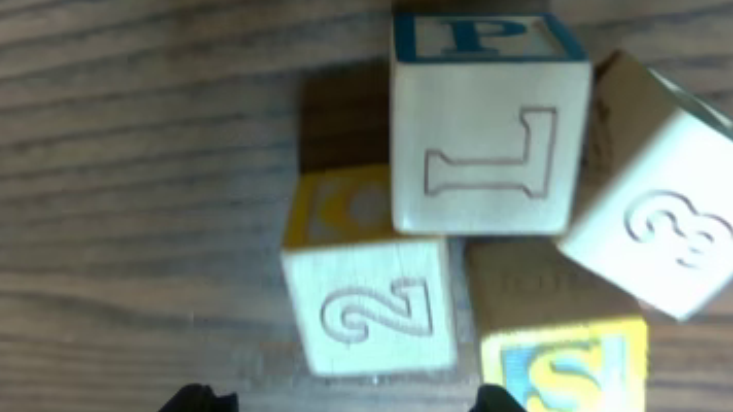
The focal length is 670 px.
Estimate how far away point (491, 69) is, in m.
0.100
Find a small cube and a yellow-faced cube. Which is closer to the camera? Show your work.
Small cube: at (493, 71), depth ≈ 10.0 cm
Yellow-faced cube: at (561, 326), depth ≈ 12.3 cm
Compare the depths: 10.0 < 12.3
Closer: small cube
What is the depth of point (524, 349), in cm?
12.4
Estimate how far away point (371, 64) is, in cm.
13.2
